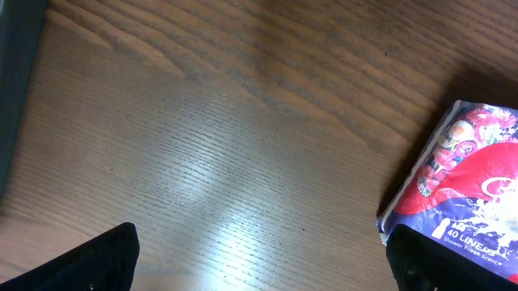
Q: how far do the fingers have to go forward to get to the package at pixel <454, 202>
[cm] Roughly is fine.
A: I'd say 7 centimeters.
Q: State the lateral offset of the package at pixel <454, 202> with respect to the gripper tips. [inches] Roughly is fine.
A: It's 5 inches right.
